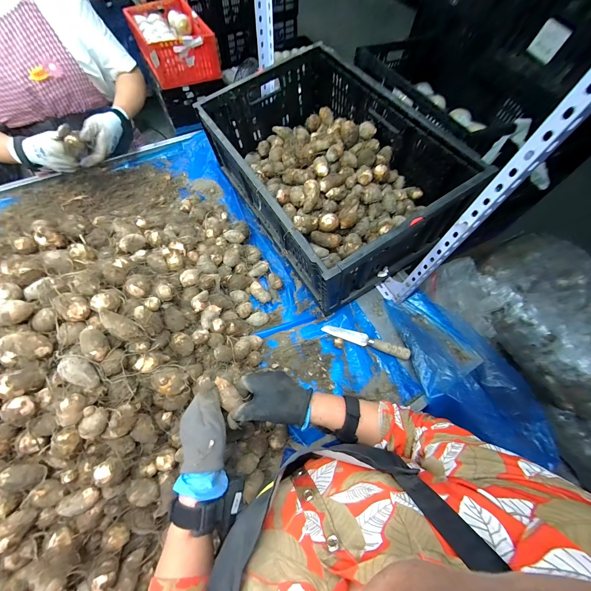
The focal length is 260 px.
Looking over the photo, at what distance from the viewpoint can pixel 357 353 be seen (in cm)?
60.8

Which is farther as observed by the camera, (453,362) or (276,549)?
(453,362)

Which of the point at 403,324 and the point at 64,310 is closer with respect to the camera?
the point at 64,310

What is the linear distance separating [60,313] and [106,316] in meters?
0.06

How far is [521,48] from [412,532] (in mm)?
1649

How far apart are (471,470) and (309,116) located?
0.98 m

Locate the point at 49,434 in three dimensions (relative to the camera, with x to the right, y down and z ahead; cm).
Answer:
(-36.1, 20.3, 37.5)

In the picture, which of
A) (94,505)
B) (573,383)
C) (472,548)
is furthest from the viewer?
(573,383)

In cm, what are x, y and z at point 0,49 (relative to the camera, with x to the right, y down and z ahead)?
(-71.8, -59.8, 62.3)

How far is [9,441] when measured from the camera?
378 mm

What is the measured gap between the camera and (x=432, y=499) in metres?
0.21

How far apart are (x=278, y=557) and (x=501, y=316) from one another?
1.03 m

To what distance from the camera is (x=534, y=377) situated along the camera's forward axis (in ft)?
3.09

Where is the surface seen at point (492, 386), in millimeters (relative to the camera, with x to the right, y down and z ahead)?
(484, 224, 628)

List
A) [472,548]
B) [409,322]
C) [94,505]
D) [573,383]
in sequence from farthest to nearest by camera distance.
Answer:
[573,383], [409,322], [94,505], [472,548]

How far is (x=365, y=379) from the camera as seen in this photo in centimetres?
57.4

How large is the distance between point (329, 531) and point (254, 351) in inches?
14.50

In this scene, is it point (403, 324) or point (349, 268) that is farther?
point (403, 324)

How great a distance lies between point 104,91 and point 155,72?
4.960 ft

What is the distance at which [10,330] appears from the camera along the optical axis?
38.1 centimetres

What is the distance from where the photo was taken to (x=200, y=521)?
316mm

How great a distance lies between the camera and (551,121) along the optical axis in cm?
32.2

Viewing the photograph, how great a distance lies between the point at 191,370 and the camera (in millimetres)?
475
